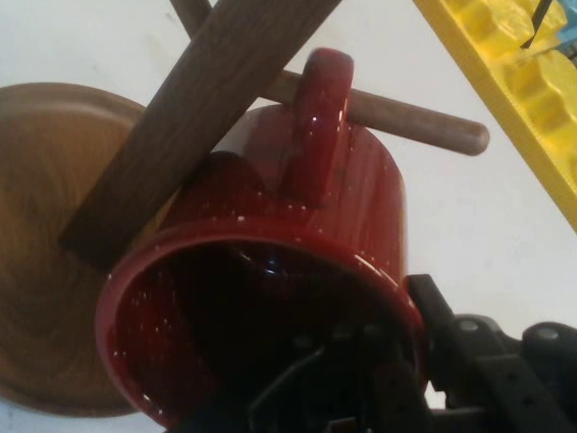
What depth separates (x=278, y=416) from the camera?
12.6 centimetres

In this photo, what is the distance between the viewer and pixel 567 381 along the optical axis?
0.132 m

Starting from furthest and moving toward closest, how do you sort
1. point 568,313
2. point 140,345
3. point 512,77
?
point 512,77
point 568,313
point 140,345

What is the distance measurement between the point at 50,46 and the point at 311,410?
253 mm

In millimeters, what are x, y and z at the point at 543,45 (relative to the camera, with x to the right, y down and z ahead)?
(430, -289, 1042)

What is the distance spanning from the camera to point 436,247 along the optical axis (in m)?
0.428

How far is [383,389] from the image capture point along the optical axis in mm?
108

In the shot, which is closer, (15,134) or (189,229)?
(189,229)

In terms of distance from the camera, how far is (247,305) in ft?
0.728

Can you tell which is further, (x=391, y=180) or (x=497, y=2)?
(x=497, y=2)

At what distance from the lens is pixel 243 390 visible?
0.399ft

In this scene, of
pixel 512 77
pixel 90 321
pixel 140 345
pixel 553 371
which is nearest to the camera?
pixel 553 371

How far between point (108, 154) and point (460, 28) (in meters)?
0.739

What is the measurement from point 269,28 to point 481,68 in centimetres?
79.1

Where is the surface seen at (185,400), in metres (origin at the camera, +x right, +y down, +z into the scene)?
(-0.031, 0.055, 0.186)

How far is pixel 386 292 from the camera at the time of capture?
14.4cm

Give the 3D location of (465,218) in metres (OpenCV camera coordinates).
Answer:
(0.134, 0.002, 0.466)

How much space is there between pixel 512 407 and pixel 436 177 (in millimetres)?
380

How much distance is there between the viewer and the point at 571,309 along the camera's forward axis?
1.628 feet

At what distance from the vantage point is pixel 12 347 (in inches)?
8.74

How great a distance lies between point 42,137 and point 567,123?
0.766 m

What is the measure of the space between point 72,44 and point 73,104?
0.061 metres

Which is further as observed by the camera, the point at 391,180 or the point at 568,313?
the point at 568,313
